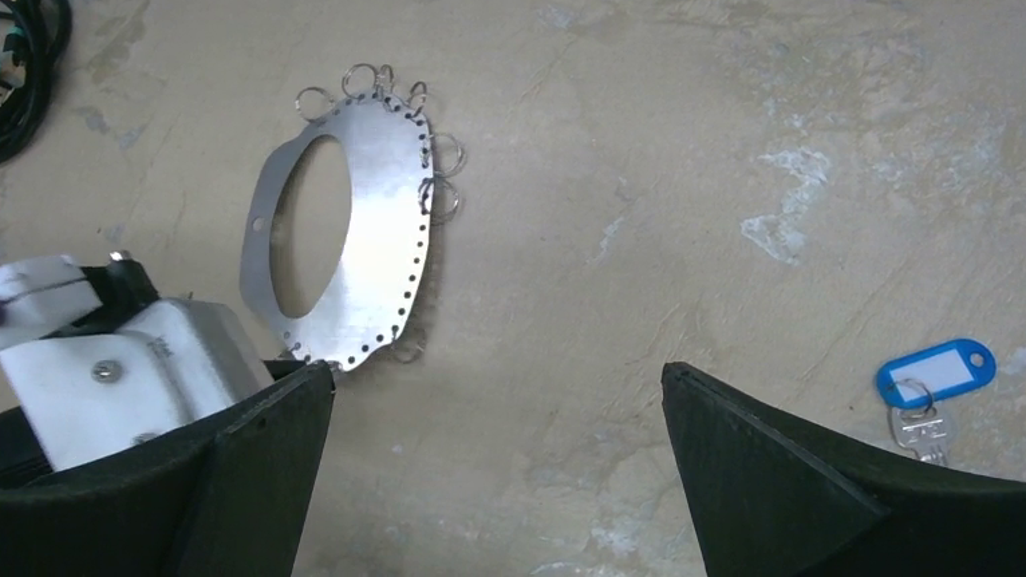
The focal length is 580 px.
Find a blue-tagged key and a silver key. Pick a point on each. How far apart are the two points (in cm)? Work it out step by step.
Blue-tagged key: pixel (946, 370), depth ≈ 25.5 cm
Silver key: pixel (922, 426), depth ≈ 25.6 cm
Offset across the image ≈ 2.7 cm
Depth offset = 25.6 - 25.5 = 0.1 cm
Total distance = √(offset across the image² + depth offset²) = √(2.7² + 0.1²) = 2.7 cm
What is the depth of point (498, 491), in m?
0.300
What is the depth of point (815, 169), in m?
0.287
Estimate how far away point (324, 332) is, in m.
0.341
